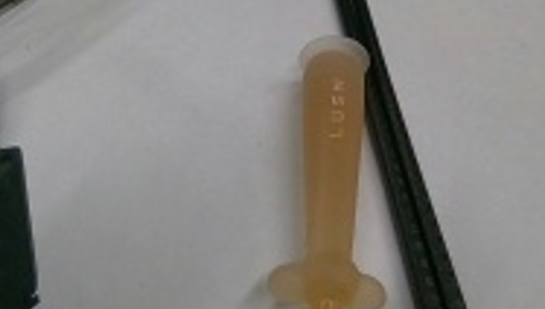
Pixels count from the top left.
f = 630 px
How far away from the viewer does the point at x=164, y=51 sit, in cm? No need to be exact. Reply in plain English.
The distance between the lens and the point at x=164, y=51 is 20 cm.
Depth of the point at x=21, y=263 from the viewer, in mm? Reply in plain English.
Along the camera's viewing axis, the point at x=21, y=263 is 84 mm out.
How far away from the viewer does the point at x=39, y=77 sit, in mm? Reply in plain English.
From where the picture was taken, the point at x=39, y=77 is about 188 mm away.
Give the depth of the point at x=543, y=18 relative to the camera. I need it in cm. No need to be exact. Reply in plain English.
Along the camera's viewing axis, the point at x=543, y=18 is 23 cm out.
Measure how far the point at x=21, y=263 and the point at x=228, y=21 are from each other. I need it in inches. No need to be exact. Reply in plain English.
In the real scene, the point at x=21, y=263 and the point at x=228, y=21 are separated by 6 in, point to point.
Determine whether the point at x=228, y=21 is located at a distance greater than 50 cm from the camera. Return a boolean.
False
